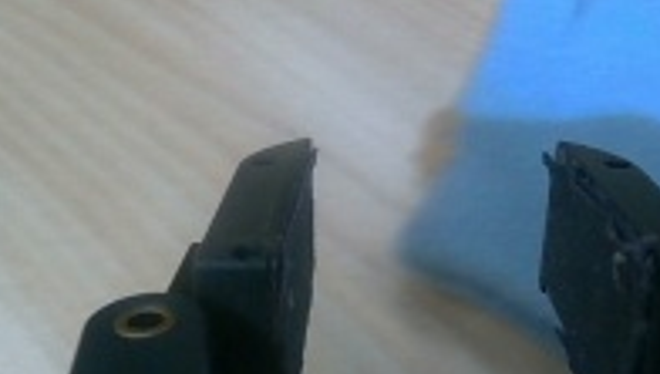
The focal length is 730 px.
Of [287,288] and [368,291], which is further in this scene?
[368,291]

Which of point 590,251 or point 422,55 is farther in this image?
point 422,55

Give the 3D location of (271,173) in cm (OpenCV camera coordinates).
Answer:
(-0.8, -0.2, 9.8)

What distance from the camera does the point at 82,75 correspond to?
20.8 centimetres

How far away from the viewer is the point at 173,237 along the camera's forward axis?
0.597 feet

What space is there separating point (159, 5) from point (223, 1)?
0.019m

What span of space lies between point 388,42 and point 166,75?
0.062m

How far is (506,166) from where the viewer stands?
16.4 cm

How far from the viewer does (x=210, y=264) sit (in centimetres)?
7.5

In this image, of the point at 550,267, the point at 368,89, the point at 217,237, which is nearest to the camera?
the point at 217,237

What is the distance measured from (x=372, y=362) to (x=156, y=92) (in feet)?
0.311

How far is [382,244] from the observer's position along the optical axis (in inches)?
6.86

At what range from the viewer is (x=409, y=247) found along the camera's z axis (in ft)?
0.513

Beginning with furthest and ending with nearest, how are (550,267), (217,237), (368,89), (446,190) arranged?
(368,89) > (446,190) > (550,267) > (217,237)

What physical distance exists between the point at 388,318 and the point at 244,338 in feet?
0.306

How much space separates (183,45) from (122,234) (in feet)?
0.190

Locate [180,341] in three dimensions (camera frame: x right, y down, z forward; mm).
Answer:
(-14, 14, 69)

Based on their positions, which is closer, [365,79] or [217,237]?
[217,237]

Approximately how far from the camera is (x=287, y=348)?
0.080 meters

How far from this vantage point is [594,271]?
0.087m

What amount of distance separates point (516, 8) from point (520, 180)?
5.8 centimetres

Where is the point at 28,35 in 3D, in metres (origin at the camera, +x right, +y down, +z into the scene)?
(-0.088, -0.045, 0.217)

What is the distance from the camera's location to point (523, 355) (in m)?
0.158
